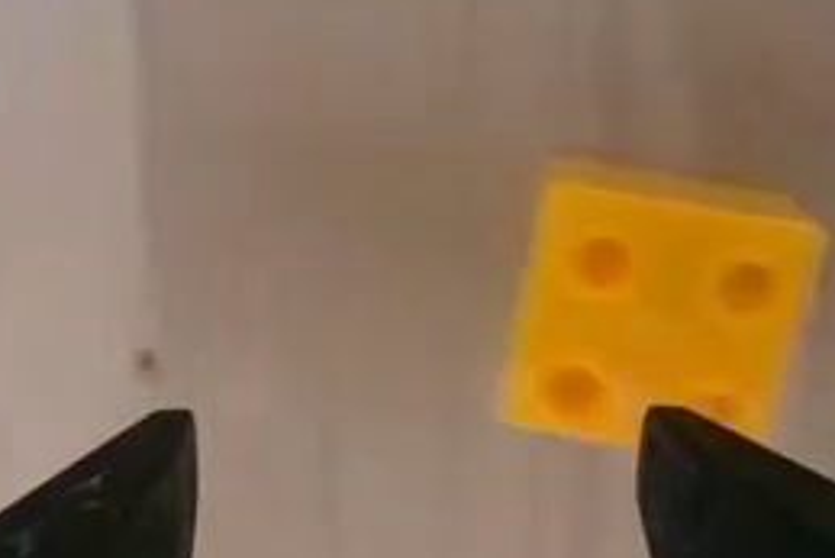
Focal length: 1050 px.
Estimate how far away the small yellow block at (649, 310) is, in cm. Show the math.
Real span: about 3.1 cm
Edge pixels: (524, 285), (796, 340)
Apparent span = sqrt((796 - 524)^2 + (340 - 285)^2) = 278 px
Depth = focal length * real span / apparent span = 1050 * 3.1 / 278 = 11.7 cm
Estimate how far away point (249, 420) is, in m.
0.157
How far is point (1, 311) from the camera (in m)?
0.160
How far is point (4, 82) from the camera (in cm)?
15.0
